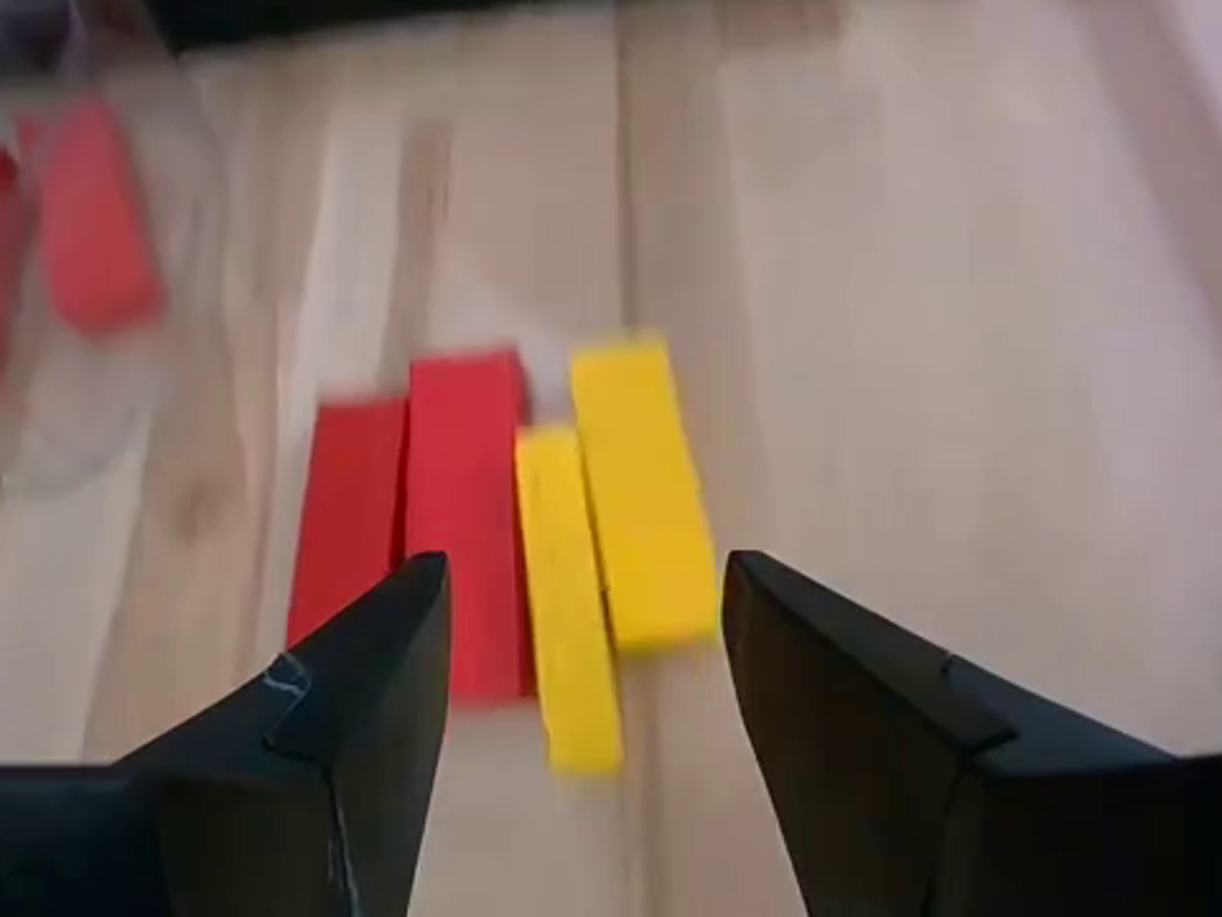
Q: Using the yellow block located at (558, 538) as the origin, is the red block located at (467, 398) up or down along the image's vertical axis?
A: up
Q: Please say whether the yellow block located at (558, 538) is too wide for gripper fingers that open to 3cm. Answer yes or no.
A: No.
